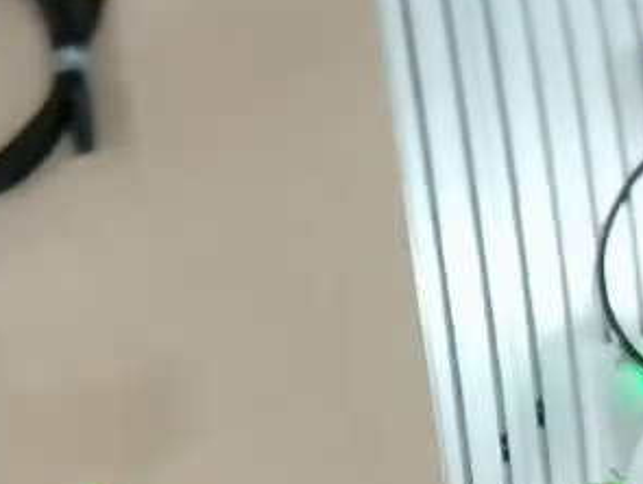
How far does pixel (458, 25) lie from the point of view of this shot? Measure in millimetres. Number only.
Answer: 551
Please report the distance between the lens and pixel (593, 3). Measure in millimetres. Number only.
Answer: 562
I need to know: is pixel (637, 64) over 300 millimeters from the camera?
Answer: Yep.
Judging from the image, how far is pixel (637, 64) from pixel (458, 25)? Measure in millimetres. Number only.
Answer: 144
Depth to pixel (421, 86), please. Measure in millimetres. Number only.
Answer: 547
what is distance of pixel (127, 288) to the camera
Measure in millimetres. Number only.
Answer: 382
